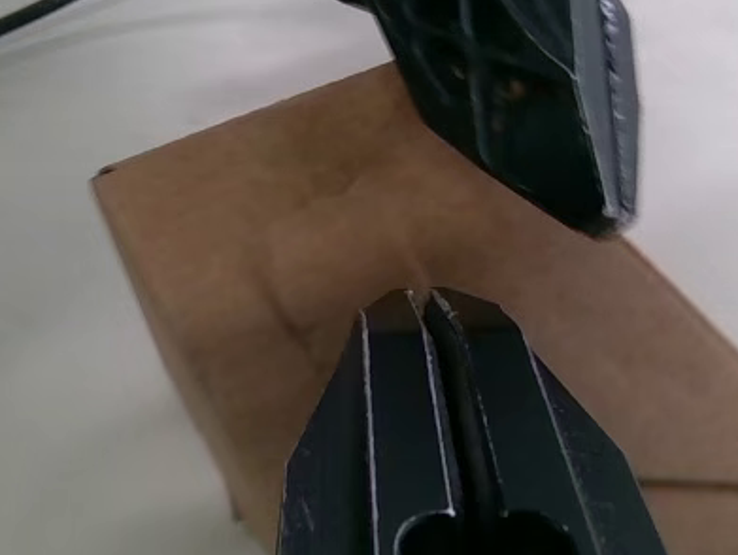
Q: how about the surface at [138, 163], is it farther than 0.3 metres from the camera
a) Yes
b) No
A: b
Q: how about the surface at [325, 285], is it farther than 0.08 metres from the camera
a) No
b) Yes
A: b
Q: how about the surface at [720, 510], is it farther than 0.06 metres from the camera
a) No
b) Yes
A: b
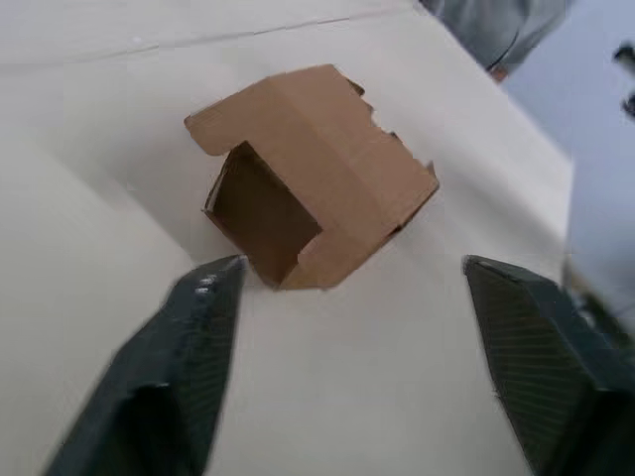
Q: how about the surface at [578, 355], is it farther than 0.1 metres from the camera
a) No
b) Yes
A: a
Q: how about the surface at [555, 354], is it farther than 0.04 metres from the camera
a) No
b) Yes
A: b
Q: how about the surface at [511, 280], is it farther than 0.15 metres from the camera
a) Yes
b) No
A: b
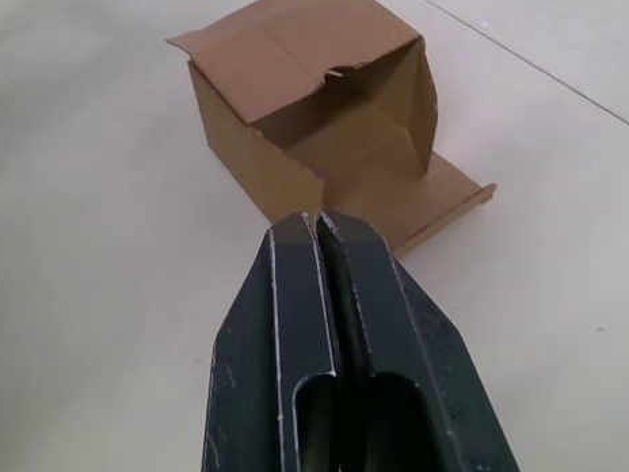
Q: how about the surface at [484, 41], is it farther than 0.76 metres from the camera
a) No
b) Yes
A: a
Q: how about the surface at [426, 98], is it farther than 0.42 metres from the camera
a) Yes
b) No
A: b
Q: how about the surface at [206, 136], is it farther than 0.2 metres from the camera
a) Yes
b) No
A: a
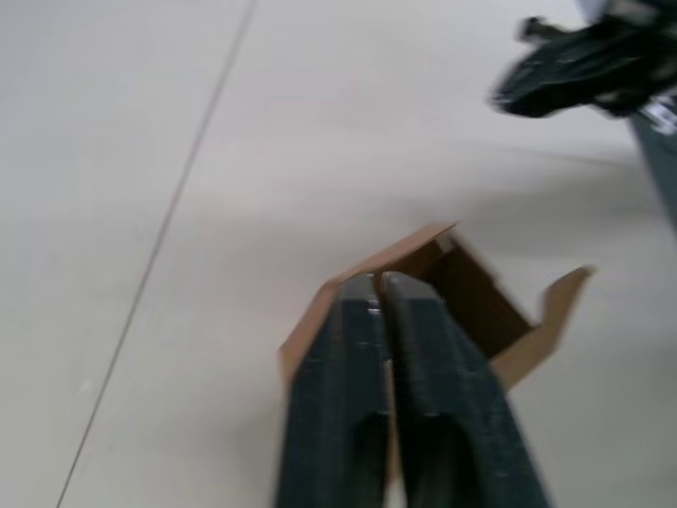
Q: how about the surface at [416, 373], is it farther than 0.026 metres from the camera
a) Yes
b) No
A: a
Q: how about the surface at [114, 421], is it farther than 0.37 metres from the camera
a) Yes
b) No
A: b
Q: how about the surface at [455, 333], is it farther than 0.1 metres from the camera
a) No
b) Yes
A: a
